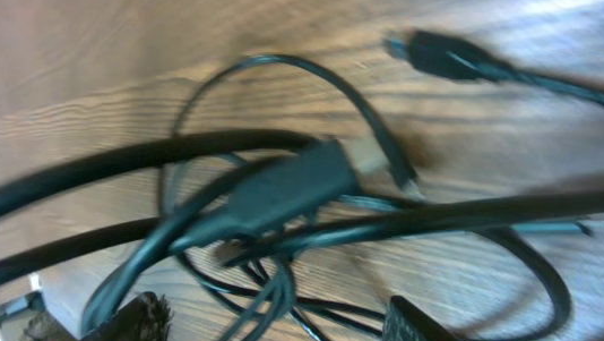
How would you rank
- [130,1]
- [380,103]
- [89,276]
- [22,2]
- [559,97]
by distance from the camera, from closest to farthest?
[559,97] < [380,103] < [130,1] < [22,2] < [89,276]

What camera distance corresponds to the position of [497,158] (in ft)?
0.481

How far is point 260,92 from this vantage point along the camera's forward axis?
8.57 inches

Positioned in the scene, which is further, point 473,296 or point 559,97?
point 473,296

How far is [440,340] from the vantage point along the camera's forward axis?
70 millimetres

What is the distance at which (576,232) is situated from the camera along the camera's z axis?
0.445 feet

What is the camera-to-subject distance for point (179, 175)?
0.296m

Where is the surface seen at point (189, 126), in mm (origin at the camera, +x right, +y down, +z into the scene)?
(-85, -33, 271)

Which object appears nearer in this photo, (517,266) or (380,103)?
(517,266)

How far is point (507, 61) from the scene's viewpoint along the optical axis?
0.451ft

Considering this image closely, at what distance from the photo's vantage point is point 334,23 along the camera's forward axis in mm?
178

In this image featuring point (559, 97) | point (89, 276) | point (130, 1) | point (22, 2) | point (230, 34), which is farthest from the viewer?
point (89, 276)

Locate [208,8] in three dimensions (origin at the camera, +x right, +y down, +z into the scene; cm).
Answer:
(-5.9, -10.2, 23.1)

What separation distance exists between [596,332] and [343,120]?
130 millimetres

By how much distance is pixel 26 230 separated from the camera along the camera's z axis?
0.729m

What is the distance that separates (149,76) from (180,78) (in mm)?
45

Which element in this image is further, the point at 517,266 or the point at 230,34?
the point at 230,34

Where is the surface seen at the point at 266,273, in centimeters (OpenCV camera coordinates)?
(-2.5, 7.1, 25.1)

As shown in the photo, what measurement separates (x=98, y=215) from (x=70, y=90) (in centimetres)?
15.2

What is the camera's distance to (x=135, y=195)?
35.8 centimetres

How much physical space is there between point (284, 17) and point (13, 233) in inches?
33.08

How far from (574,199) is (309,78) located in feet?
0.407

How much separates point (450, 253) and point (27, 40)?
0.561m
